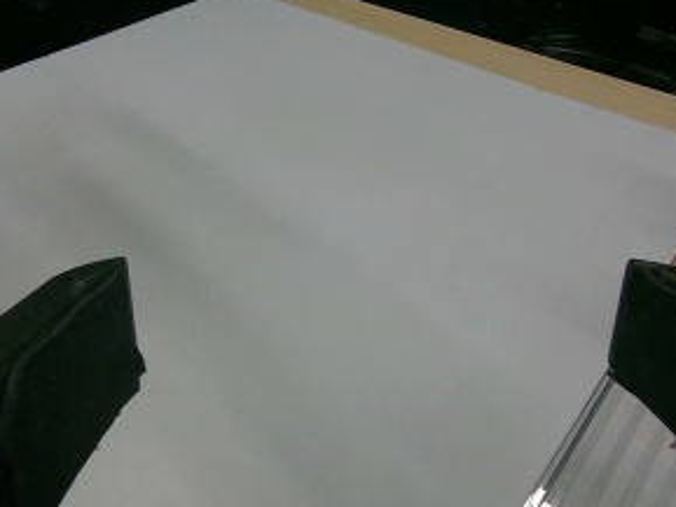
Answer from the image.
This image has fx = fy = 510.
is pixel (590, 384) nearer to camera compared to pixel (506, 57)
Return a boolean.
true
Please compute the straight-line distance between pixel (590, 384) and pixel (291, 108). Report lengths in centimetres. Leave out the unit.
29.2
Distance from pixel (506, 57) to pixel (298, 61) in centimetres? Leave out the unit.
20.4
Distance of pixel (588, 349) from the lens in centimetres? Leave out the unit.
24.6
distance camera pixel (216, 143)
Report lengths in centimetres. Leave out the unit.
37.8
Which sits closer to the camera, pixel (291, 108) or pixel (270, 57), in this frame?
pixel (291, 108)
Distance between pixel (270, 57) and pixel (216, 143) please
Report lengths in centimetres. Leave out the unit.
14.2
